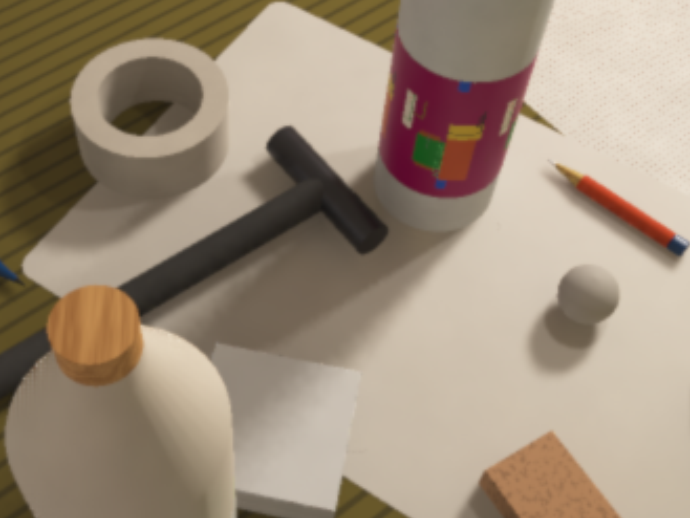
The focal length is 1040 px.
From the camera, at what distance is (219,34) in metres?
0.840

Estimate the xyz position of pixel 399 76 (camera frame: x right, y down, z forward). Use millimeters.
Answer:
(34, -114, 652)

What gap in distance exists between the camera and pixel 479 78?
2.022 ft

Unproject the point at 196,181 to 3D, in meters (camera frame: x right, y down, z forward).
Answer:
(-0.108, -0.057, 0.748)

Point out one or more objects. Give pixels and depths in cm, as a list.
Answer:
- bottle (472,15): 57.6 cm
- marker (626,210): 75.6 cm

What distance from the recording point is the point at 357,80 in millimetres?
822

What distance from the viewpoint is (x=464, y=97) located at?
63.0 centimetres

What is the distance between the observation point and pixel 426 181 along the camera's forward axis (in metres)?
0.703

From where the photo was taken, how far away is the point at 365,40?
0.847m

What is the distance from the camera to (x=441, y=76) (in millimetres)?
621

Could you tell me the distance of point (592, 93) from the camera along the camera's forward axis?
1.703 m
